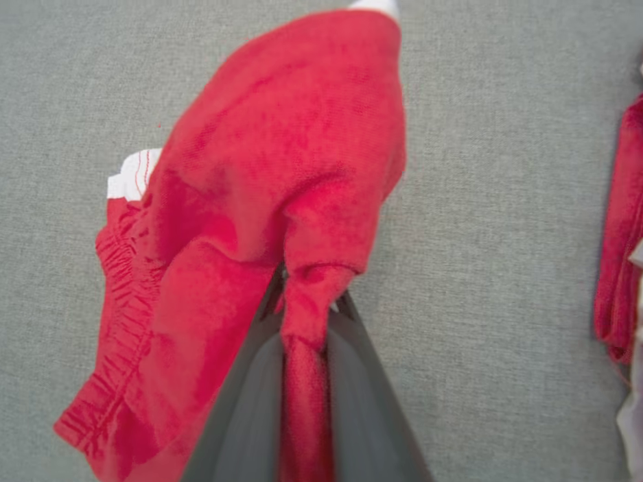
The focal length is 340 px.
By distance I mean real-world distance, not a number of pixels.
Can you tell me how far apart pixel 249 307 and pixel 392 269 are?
9.0cm

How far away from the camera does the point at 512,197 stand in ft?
0.586

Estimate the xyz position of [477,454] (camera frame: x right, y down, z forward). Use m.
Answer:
(0.070, 0.097, 0.157)

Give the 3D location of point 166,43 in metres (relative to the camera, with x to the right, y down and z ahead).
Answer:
(-0.104, -0.133, 0.217)

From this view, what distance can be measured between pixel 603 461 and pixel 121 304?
0.766 feet

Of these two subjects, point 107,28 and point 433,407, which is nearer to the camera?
point 433,407

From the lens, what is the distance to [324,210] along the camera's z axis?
0.260ft

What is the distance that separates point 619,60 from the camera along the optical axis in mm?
197

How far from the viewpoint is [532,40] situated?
0.203m

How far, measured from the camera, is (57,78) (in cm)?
21.6

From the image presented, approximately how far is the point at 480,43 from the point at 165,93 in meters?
0.193

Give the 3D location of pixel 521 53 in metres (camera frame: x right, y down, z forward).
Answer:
(0.115, -0.108, 0.201)

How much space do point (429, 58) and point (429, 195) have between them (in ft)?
0.281

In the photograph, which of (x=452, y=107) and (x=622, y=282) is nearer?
(x=622, y=282)

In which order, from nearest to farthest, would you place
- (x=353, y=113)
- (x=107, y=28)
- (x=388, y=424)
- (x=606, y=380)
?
(x=388, y=424) → (x=353, y=113) → (x=606, y=380) → (x=107, y=28)

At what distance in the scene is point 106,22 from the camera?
0.228 m

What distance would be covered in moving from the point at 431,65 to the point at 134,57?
0.192 metres

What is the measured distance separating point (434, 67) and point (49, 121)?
0.247m

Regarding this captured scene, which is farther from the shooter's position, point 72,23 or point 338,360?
point 72,23

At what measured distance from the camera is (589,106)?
0.189m

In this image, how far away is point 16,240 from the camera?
188 millimetres

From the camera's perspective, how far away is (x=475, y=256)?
0.567ft

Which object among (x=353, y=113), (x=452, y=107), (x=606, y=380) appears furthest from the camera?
(x=452, y=107)
